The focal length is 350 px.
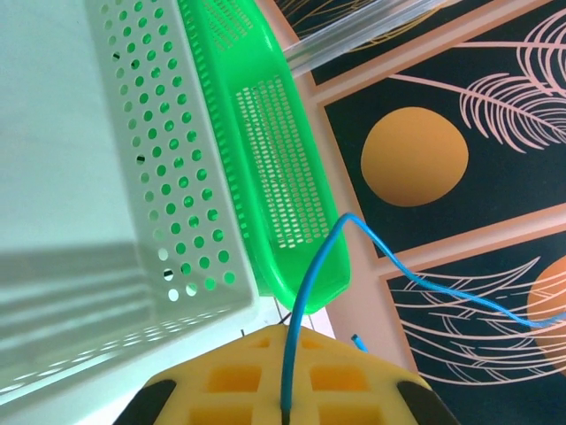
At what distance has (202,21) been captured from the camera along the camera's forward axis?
0.856 ft

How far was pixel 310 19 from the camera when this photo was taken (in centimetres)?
59.4

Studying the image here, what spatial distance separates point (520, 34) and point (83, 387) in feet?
2.393

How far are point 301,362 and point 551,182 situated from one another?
2.140ft

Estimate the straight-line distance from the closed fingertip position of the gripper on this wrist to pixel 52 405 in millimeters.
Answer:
81

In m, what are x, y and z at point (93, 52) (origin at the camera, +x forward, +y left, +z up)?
(0.279, 0.151, 0.130)

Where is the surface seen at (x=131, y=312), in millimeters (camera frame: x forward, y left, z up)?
(231, 100, -65)

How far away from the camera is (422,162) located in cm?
62.1

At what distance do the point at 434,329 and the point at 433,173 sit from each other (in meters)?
0.277

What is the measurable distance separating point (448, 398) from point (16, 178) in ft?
2.309

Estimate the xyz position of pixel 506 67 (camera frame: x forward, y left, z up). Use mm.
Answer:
(573, -372, 242)

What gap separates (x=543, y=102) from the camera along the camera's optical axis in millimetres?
556

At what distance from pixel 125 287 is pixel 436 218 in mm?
539

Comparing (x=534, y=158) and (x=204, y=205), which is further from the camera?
(x=534, y=158)

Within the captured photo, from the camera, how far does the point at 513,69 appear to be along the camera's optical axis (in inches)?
22.41

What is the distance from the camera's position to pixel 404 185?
63.2cm

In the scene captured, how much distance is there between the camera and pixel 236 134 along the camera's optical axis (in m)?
0.242

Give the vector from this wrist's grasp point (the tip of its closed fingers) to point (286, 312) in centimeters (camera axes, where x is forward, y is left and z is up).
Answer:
(37.0, -0.6, -9.5)

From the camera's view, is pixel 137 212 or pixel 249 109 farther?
pixel 249 109

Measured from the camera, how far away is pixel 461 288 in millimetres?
605

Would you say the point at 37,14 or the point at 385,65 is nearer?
the point at 37,14

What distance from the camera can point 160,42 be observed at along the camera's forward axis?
0.260 metres

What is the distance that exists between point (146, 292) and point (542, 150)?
625 mm

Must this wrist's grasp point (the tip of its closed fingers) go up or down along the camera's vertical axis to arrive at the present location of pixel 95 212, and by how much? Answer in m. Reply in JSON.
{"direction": "up", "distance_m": 0.036}

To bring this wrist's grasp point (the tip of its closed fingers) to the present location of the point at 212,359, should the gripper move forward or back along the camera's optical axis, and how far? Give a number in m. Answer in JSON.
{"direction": "back", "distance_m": 0.021}

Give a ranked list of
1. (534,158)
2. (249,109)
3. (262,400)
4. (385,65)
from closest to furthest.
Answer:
(262,400), (249,109), (534,158), (385,65)

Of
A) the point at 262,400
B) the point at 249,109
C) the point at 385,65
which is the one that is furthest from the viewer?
the point at 385,65
